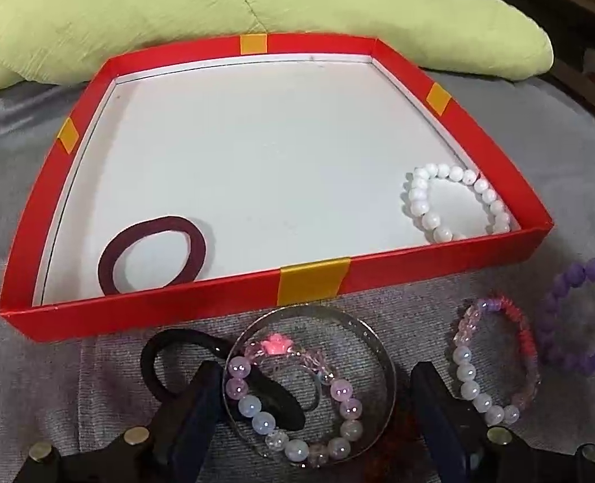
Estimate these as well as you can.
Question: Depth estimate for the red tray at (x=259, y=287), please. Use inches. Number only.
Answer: 4.9

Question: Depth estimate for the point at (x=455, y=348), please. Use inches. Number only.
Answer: 5.1

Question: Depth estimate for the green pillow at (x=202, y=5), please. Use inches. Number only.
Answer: 10.0

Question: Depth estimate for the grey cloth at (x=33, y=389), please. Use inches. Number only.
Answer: 4.3

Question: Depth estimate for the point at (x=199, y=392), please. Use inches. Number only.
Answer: 3.7

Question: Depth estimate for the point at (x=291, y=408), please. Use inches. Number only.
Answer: 4.3

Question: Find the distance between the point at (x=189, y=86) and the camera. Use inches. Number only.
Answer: 10.4

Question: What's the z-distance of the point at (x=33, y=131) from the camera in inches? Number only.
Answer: 10.0

